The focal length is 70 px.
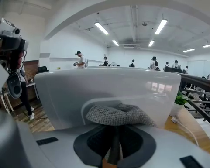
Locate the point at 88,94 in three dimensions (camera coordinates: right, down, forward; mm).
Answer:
(-24, 15, 96)

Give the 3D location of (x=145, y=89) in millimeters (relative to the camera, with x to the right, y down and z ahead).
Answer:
(70, 9, 100)

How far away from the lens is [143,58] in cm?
471.3

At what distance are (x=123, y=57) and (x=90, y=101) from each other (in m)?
6.07

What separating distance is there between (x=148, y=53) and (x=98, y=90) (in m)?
6.17

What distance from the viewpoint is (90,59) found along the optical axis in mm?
4405

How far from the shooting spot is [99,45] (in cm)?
496.3

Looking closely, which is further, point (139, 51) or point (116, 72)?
point (139, 51)

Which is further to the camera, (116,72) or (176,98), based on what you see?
(176,98)

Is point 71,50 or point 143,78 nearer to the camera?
point 143,78

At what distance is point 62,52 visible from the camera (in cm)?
273.0

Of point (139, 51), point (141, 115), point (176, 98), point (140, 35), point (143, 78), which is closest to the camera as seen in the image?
point (141, 115)

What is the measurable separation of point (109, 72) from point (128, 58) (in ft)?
19.66

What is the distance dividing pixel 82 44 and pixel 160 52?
5.82 metres

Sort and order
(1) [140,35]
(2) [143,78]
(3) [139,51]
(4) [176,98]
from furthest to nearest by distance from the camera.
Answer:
(3) [139,51]
(1) [140,35]
(4) [176,98]
(2) [143,78]

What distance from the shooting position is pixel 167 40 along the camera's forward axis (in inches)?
119.40

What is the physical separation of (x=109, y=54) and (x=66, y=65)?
159.92 inches

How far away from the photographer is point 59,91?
0.10m

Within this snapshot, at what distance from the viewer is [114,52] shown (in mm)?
5659

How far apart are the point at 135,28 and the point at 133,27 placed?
10.60 inches

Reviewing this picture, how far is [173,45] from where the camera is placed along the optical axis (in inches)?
122.97

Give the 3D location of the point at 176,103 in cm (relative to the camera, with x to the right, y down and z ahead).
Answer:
(37.6, 10.7, 21.3)

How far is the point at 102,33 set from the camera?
3713 mm
